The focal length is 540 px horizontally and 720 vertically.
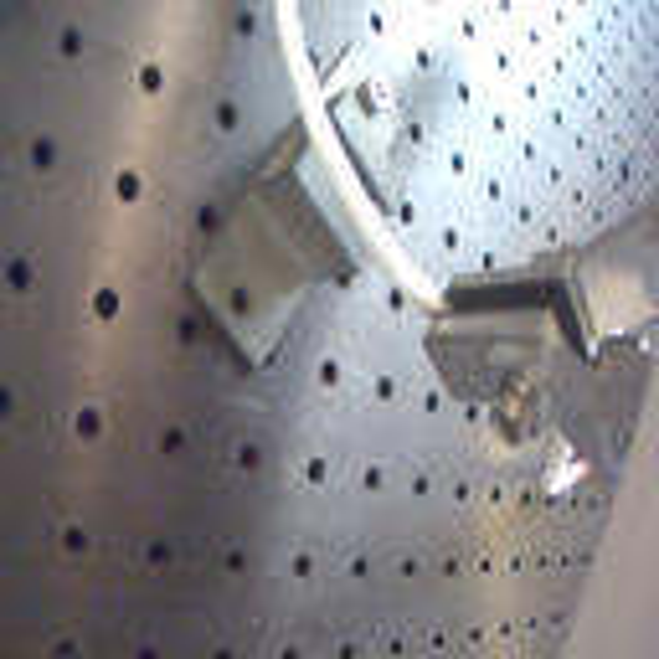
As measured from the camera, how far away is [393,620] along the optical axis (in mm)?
191

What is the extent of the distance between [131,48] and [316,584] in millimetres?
136

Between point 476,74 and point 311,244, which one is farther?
point 476,74

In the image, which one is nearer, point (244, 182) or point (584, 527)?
point (244, 182)

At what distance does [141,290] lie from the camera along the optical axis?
0.14m

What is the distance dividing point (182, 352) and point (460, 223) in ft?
0.39

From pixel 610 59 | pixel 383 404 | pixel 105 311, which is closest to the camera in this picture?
pixel 105 311

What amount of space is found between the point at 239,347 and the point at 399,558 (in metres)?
0.09

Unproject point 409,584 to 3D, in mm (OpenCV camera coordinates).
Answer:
(28, 71, 195)

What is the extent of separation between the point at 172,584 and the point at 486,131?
18.1 centimetres

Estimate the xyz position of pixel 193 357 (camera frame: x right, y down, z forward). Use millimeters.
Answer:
(-39, 5, 146)

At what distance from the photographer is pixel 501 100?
22.8 cm

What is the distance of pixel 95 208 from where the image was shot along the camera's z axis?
12.9 cm

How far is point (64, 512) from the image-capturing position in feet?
0.41

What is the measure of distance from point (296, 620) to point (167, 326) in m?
0.08

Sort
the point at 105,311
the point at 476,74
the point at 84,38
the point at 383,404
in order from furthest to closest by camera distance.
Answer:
the point at 476,74 > the point at 383,404 > the point at 105,311 > the point at 84,38

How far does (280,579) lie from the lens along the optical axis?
0.534 feet

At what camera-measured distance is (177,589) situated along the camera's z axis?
0.14 metres

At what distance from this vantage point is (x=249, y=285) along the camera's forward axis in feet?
0.50

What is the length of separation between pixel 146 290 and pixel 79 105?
0.136 ft

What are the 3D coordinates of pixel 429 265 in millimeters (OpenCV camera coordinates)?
(36, -19, 200)

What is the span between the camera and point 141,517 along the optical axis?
5.39 inches

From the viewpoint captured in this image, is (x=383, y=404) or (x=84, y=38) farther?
(x=383, y=404)
